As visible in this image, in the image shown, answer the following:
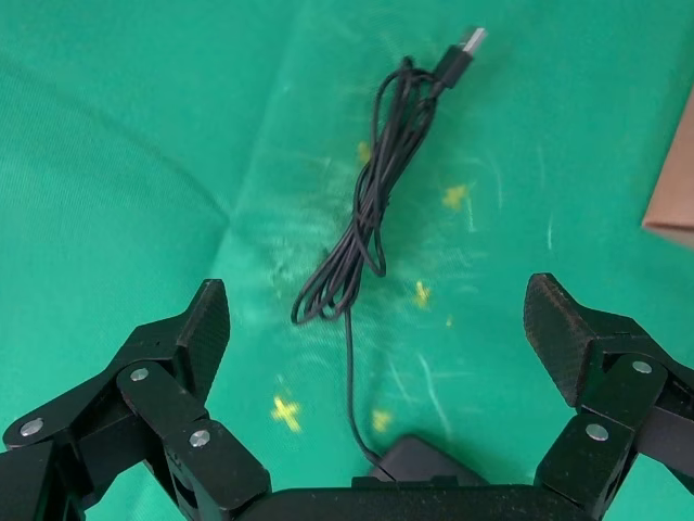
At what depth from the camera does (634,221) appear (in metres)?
0.313

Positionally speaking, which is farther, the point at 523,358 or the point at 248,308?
the point at 523,358

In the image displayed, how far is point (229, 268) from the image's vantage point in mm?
241

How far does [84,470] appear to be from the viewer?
9.1cm

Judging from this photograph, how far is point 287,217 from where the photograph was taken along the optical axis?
0.805 feet

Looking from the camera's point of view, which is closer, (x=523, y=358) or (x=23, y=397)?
(x=23, y=397)

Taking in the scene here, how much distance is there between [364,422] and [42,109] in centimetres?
23.0

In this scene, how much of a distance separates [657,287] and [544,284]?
9.67 inches

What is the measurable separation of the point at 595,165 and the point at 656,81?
67 mm

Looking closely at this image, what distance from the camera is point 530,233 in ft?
0.953

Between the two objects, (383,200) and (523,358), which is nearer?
(383,200)

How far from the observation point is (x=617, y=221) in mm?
309

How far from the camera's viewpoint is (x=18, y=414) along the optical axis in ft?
0.736

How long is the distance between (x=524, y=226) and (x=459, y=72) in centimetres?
10.0

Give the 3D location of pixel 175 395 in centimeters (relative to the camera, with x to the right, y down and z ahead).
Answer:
(-3.4, 2.7, 9.3)

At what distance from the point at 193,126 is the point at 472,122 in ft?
0.493

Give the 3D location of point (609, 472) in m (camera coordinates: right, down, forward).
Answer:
(0.041, 0.033, 0.072)

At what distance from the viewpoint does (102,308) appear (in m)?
0.227

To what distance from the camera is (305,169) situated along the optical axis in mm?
244

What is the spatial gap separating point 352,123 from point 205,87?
2.93 inches

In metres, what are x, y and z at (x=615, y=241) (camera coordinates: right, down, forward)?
(0.177, -0.012, 0.311)
